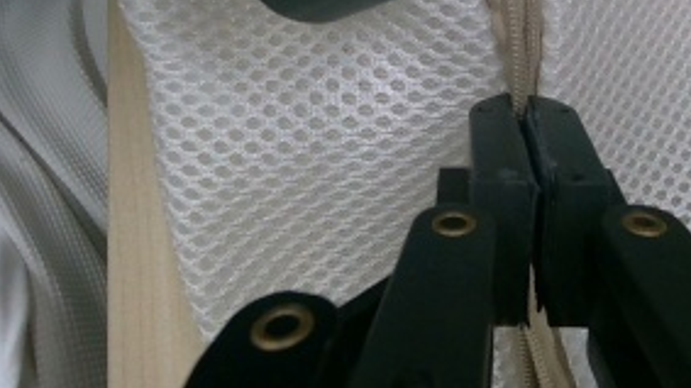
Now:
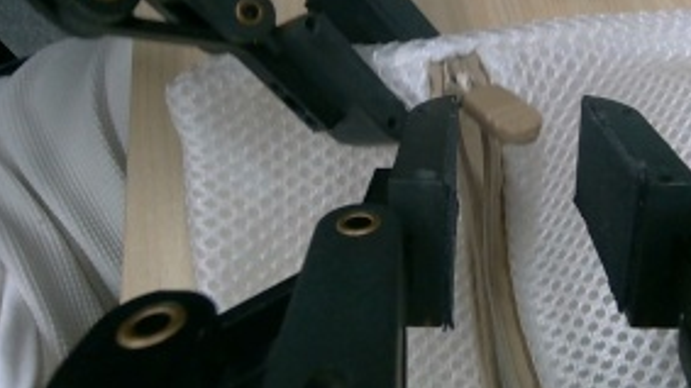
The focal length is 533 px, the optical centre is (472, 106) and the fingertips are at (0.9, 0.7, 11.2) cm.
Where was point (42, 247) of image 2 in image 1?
[26, 186]
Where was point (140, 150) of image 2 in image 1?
[121, 77]
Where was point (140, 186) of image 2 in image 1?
[122, 114]
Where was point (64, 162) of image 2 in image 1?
[43, 98]
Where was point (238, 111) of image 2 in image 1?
[211, 18]
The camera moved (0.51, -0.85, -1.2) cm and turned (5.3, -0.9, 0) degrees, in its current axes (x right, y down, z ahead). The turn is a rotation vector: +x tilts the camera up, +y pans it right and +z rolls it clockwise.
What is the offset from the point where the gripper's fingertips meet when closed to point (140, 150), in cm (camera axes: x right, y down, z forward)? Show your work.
In image 1: (121, 77)
Lens distortion: small
Without the rotation = (121, 77) rotated by (-5.3, 0.9, 0) degrees = (133, 126)
Disparity in y = 126 - 150 = -24 px
Pixels from centre = 126 - 106 = 20 px
Depth = (focal length * move down - pixels from centre * move ahead) / disparity = (533 * (-0.85) - 20 * (-1.2)) / (-24) = (-453.05 - (-24)) / (-24) = -429.05 / (-24) = 17.9 cm
Right of the camera ≈ -11.3 cm
Down from the camera ≈ 1.5 cm
Offset = (right, down, depth) - fingertips = (-11.3, 1.5, 17.9) - (0.9, 0.7, 11.2) = (-12.2, 0.8, 6.7) cm
Is that point where the fingertips would close? no
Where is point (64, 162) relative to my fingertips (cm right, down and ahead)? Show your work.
In image 1: (43, 98)
Lens distortion: small
Without the rotation = (43, 98) rotated by (-5.3, 0.9, 0) degrees = (55, 147)
Disparity in y = 147 - 162 = -15 px
Pixels from centre = 147 - 106 = 41 px
Depth = (focal length * move down - pixels from centre * move ahead) / disparity = (533 * (-0.85) - 41 * (-1.2)) / (-15) = (-453.05 - (-49.2)) / (-15) = -403.85 / (-15) = 26.9 cm
Right of the camera ≈ -20.9 cm
Down from the camera ≈ 2.8 cm
Offset = (right, down, depth) - fingertips = (-20.9, 2.8, 26.9) - (0.9, 0.7, 11.2) = (-21.8, 2.1, 15.7) cm
Is that point where the fingertips would close? no
